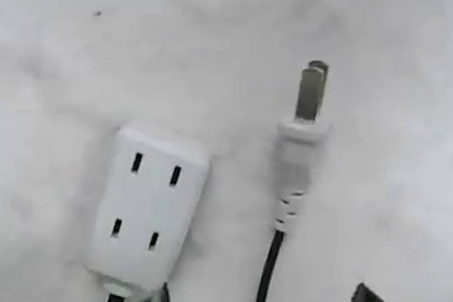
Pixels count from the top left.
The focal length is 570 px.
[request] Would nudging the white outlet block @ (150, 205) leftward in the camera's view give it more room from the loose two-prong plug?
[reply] Yes
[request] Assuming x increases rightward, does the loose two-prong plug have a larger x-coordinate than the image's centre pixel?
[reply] Yes
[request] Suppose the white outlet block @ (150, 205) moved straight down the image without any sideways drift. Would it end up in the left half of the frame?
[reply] Yes
